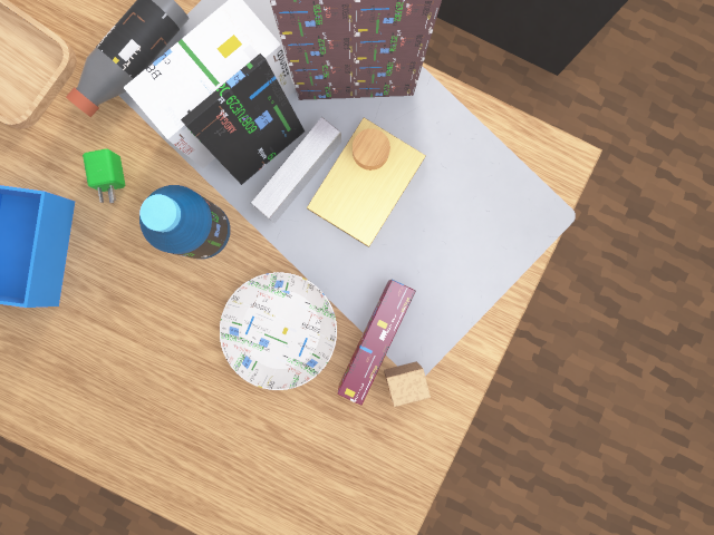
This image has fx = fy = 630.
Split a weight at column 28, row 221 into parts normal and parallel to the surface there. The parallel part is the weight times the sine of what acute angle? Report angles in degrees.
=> 0
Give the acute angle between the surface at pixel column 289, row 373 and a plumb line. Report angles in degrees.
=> 39
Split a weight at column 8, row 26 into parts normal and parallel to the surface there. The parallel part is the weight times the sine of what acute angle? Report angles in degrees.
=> 0
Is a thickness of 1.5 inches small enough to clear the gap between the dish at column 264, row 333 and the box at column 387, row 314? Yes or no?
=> no
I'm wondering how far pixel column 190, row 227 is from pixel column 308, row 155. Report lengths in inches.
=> 5.7
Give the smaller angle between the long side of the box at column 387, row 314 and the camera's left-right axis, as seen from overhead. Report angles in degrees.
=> 65
